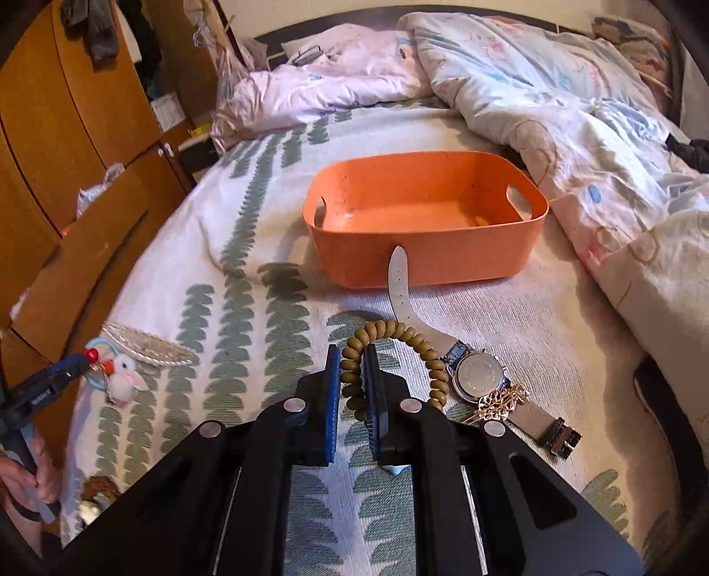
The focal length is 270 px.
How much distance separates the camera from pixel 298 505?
0.124m

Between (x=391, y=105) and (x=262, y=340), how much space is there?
0.681 metres

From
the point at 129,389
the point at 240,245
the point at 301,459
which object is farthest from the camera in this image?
the point at 240,245

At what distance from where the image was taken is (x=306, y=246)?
11.46 inches

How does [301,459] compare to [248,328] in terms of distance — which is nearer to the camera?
[301,459]

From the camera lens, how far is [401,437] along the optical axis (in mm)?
70

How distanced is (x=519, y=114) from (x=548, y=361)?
0.323 metres

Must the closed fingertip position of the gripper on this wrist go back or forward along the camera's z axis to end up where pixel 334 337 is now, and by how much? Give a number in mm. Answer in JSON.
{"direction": "forward", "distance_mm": 77}

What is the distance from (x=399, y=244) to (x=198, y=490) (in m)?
0.166

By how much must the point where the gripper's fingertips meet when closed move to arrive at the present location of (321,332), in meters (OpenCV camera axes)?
(-0.024, 0.001, 0.084)

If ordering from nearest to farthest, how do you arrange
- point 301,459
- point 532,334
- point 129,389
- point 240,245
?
point 301,459 < point 532,334 < point 129,389 < point 240,245

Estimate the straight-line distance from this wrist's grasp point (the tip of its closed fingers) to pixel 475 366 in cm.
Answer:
9.2

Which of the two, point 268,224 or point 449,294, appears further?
point 268,224

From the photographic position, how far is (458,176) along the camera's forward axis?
10.61 inches

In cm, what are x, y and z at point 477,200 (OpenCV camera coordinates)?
(14.3, -9.5, 27.6)

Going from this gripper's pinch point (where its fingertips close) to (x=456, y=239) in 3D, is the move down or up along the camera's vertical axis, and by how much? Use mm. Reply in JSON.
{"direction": "up", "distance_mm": 66}

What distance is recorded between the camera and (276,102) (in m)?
0.600

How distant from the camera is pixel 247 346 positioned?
0.766 ft

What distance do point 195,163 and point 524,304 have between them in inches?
63.20

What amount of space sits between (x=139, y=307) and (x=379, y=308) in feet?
1.070

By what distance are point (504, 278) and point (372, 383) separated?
0.581ft

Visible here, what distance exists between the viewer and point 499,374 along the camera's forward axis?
0.519ft

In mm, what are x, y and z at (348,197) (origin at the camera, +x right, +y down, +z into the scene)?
(-2, -96, 291)

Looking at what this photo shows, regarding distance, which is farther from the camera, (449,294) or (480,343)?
(449,294)

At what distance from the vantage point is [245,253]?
307mm

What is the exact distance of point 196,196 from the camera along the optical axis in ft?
1.658

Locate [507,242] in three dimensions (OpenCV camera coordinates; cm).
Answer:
(11.1, -3.0, 17.1)
